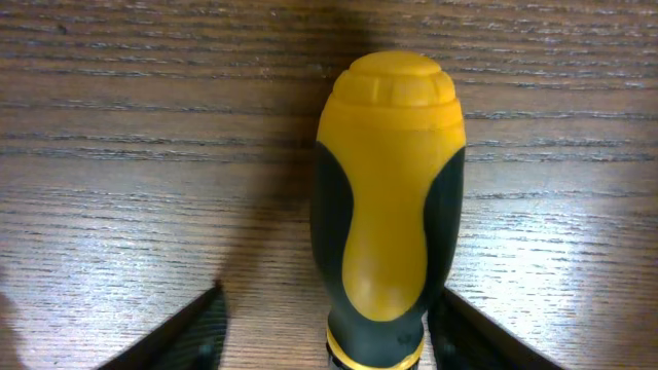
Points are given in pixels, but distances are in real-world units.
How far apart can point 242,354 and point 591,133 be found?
116mm

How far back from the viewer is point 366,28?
7.2 centimetres

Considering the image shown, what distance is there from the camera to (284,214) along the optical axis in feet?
0.286

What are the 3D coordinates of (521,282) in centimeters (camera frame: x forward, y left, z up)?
(9.7, -5.6, -2.8)

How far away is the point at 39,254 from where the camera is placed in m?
0.090

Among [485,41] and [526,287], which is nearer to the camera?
[485,41]

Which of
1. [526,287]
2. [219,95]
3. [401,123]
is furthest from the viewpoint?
[526,287]

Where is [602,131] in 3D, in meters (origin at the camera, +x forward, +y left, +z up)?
(0.081, -0.067, 0.013)

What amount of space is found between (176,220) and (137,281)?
0.078 ft

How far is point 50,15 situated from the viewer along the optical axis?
0.228 ft

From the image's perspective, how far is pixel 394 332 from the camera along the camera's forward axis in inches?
2.69

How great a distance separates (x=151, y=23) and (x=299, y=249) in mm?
63

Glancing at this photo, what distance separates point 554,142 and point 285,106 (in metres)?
0.067

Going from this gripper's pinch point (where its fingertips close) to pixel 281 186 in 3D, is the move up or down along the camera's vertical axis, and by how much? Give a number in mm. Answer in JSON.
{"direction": "up", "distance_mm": 34}

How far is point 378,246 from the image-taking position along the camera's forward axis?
6.1cm

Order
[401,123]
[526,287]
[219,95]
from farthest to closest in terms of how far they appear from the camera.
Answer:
[526,287], [219,95], [401,123]

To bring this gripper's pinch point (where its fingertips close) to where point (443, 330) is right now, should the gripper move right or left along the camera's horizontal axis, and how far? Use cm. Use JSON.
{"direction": "right", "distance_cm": 2.9}

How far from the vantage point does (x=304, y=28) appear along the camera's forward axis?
2.81 inches

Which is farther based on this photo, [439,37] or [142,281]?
[142,281]

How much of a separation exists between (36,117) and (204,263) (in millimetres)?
52

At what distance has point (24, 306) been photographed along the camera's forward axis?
96 mm

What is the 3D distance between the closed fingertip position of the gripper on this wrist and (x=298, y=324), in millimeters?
13

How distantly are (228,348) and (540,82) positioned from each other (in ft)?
0.371

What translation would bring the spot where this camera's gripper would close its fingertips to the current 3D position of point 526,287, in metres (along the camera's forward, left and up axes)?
(0.002, -0.059, 0.004)

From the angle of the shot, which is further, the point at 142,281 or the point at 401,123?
the point at 142,281

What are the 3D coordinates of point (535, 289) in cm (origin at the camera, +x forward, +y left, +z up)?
(9.8, -6.1, -3.1)

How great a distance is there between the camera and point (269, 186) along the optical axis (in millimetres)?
84
